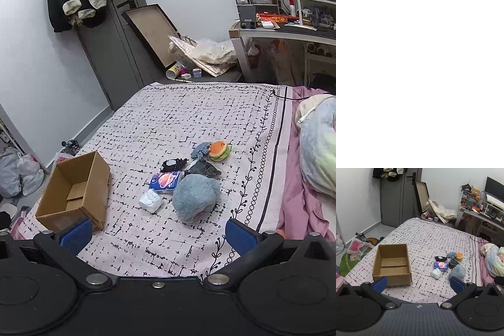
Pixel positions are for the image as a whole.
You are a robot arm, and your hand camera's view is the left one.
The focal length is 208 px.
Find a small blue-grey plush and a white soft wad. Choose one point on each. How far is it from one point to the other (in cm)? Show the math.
Small blue-grey plush: pixel (200, 149), depth: about 50.3 cm
White soft wad: pixel (151, 201), depth: about 44.3 cm
Gap across the image: about 16.7 cm
Depth gap = 50.3 - 44.3 = 6.0 cm
Total distance = sqrt(gap across the image^2 + depth gap^2) = sqrt(16.7^2 + 6.0^2) = 17.7 cm
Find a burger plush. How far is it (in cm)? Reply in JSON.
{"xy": [219, 151], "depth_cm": 46.6}
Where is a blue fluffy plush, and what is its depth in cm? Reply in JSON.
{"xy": [195, 196], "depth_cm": 36.4}
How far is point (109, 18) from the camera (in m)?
1.253
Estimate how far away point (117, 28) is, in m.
1.307
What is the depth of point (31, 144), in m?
1.410
